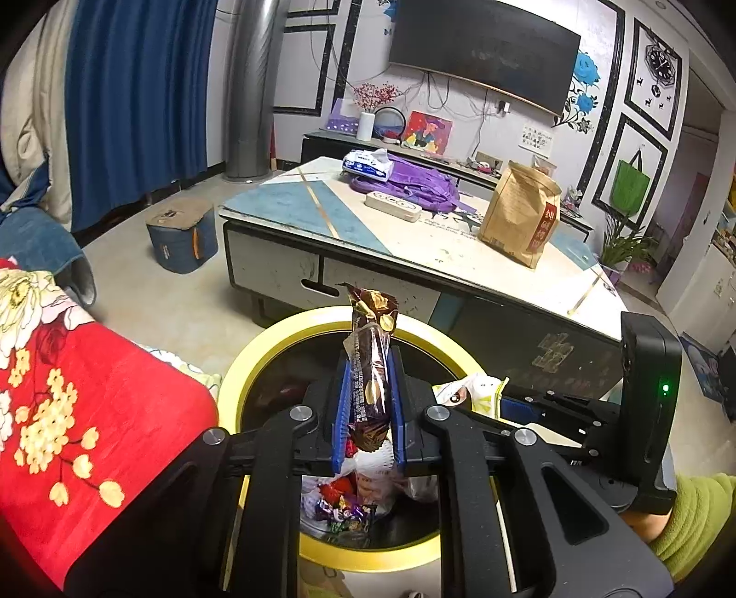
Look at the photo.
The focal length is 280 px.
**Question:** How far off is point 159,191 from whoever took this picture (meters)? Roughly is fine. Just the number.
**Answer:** 1.50

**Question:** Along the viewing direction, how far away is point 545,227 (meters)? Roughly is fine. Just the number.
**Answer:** 0.60

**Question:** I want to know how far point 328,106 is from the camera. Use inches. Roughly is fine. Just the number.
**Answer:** 71

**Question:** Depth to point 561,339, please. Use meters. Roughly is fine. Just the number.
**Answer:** 0.58

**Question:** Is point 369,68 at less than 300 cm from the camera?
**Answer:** Yes.

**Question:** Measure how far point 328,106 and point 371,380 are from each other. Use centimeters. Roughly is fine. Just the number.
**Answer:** 226

